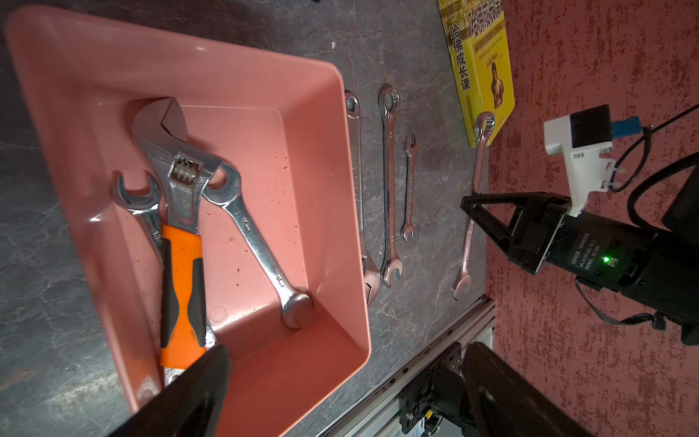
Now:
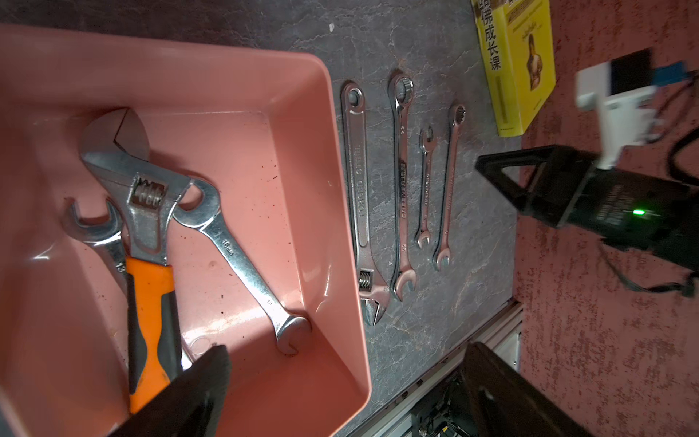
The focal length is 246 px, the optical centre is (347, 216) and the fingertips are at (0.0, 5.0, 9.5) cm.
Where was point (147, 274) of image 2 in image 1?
[181, 240]
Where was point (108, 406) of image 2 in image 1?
[142, 357]
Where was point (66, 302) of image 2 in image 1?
[114, 259]
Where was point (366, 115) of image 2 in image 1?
[360, 120]
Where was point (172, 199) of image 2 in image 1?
[205, 176]
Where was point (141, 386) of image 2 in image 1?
[172, 341]
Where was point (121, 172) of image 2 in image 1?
[165, 150]
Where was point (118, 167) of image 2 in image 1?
[163, 146]
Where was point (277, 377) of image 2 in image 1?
[284, 348]
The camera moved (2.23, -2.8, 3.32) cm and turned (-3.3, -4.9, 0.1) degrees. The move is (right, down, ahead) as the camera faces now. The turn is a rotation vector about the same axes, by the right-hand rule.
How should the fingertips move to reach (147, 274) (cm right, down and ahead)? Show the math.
Same point in image 1: (181, 240)
Lens distortion: small
Corrected for the turn = (181, 240) rotated by (3.3, 4.9, -0.1) degrees = (211, 225)
Parallax in x = 211 - 147 = 64 px
Pixels from centre = 211 - 347 = -136 px
Depth = (focal length * move right - pixels from centre * move ahead) / parallax = (246 * 2.23 - (-136) * 3.32) / 64 = (548.58 - (-451.52)) / 64 = 1000.1 / 64 = 15.6 cm
Right of the camera: about -12.8 cm
Down from the camera: about 3.4 cm
Offset = (right, down, depth) - fingertips = (-12.8, 3.4, 15.6) - (0.0, 5.0, 9.5) = (-12.8, -1.6, 6.1) cm
Would the fingertips close on that exact spot? no
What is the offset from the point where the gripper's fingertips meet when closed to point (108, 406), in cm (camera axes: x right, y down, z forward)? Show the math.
Same point in image 1: (142, 357)
Lens distortion: small
Corrected for the turn = (142, 357) rotated by (3.3, 4.9, -0.1) degrees = (181, 331)
Parallax in y = 331 - 406 = -75 px
Pixels from centre = 331 - 216 = 115 px
Depth = (focal length * move down - pixels from centre * move ahead) / parallax = (246 * (-2.8) - 115 * 3.32) / (-75) = (-688.8 - 381.8) / (-75) = -1070.6 / (-75) = 14.3 cm
Right of the camera: about -14.0 cm
Down from the camera: about 10.4 cm
Offset = (right, down, depth) - fingertips = (-14.0, 10.4, 14.3) - (0.0, 5.0, 9.5) = (-14.0, 5.4, 4.8) cm
Would the fingertips close on that exact spot? no
